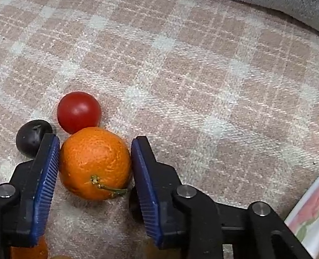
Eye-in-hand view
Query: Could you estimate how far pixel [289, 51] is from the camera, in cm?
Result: Approx. 14.9 centimetres
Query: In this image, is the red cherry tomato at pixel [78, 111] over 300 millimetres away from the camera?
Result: No
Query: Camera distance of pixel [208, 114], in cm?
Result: Approx. 14.5 centimetres
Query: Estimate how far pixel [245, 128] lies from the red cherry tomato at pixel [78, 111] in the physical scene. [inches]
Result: Approx. 3.7 inches
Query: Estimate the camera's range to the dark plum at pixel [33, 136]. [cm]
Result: Approx. 13.2 centimetres
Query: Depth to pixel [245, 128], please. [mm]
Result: Approx. 143 millimetres
